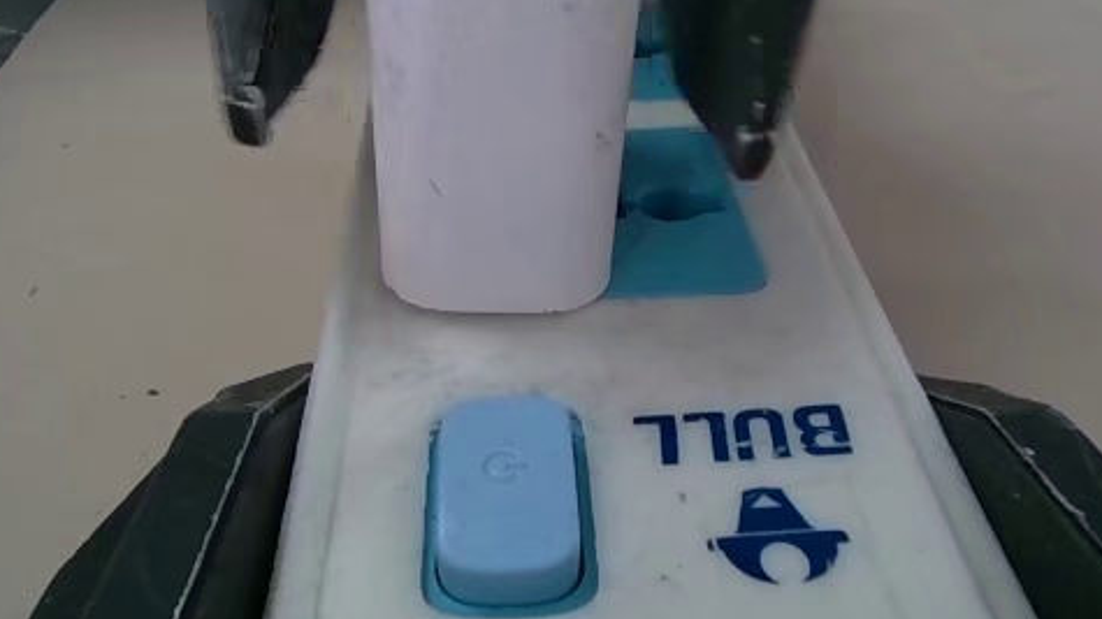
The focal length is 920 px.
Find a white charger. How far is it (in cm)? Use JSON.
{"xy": [513, 28], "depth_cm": 7.5}
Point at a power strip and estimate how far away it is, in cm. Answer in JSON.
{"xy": [643, 539], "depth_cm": 7.2}
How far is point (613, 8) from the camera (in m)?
0.075
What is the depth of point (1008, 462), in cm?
7.5
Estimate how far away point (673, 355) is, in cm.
8.7
